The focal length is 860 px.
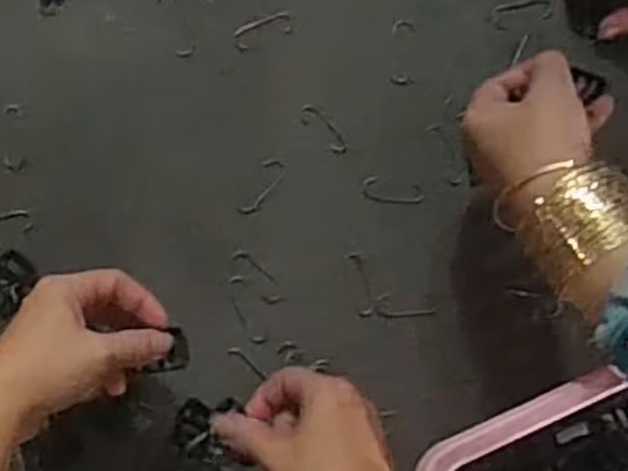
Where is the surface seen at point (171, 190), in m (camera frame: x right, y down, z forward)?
(-0.100, -0.031, 0.582)

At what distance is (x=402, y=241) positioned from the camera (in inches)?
23.62

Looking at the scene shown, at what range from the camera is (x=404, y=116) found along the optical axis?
0.609 meters

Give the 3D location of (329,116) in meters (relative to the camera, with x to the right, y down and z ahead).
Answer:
(0.008, -0.083, 0.607)

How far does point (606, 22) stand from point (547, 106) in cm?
18.6

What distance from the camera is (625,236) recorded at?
1.422ft

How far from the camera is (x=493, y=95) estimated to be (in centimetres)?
53.1

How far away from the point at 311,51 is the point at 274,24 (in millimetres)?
33

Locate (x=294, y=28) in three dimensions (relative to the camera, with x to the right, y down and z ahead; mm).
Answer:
(-17, -146, 609)

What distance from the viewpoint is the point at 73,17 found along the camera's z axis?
0.584m

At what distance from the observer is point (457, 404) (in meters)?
0.578

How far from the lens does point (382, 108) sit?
608 mm

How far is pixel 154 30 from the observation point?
59.0cm

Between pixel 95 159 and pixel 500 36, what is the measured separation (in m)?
0.303

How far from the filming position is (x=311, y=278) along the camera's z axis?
0.591 metres

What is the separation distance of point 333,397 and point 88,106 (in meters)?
0.263

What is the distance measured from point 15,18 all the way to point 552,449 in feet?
1.517
